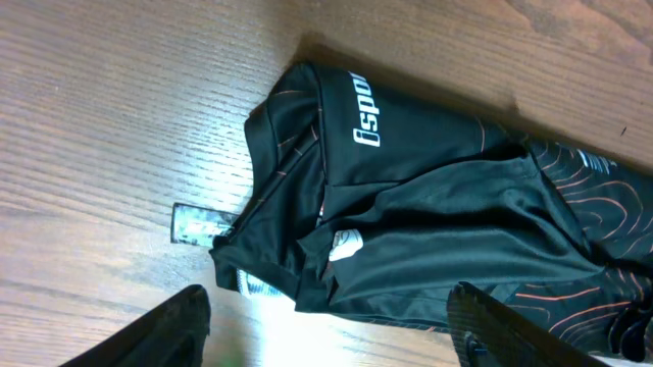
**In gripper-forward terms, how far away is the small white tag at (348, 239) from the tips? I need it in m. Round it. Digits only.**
0.10

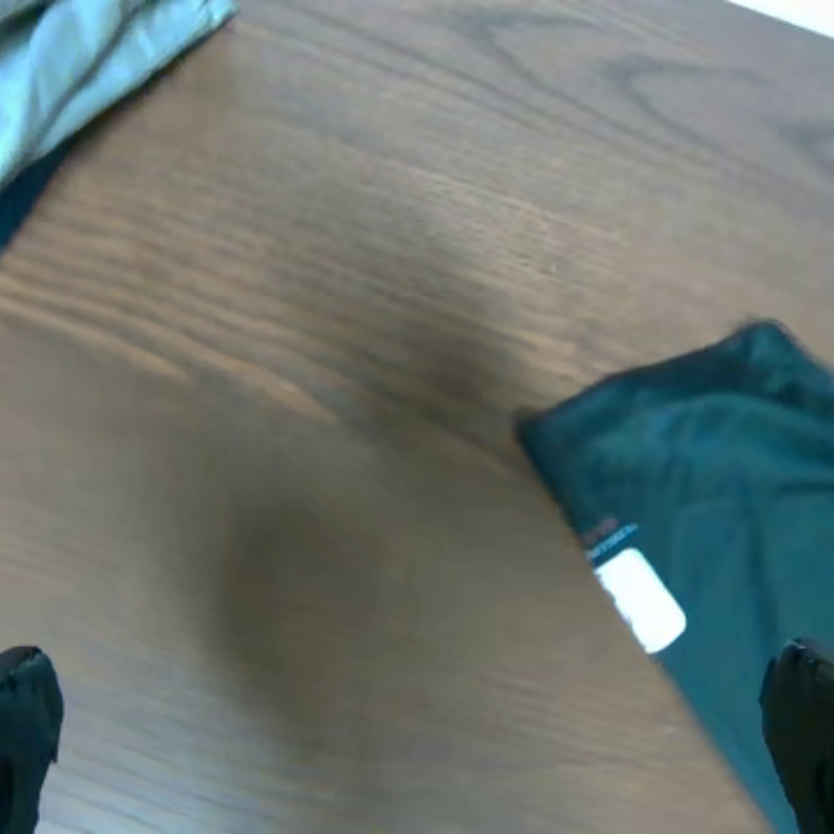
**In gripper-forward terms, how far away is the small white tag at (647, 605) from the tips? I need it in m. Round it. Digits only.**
0.16

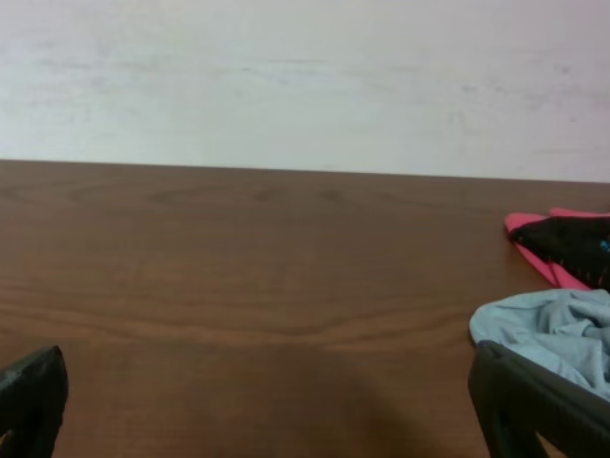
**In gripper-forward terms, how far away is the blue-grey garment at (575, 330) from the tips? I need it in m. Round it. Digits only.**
0.17

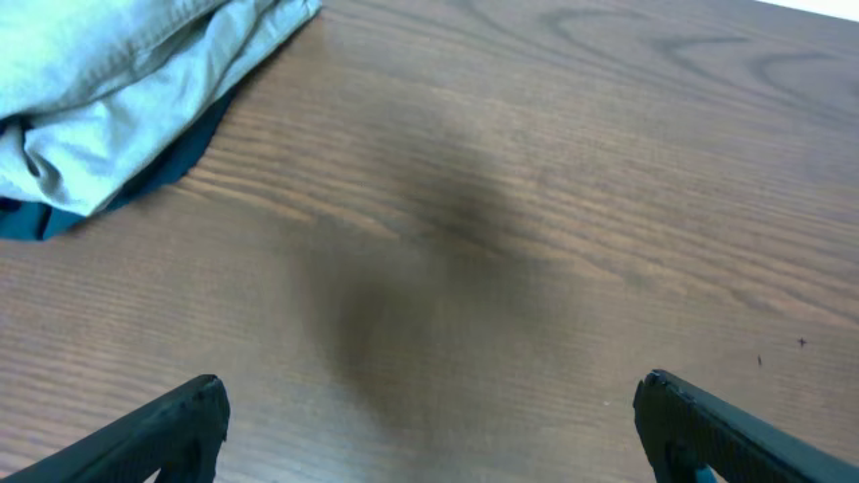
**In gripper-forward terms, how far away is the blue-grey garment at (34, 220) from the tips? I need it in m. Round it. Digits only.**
0.16

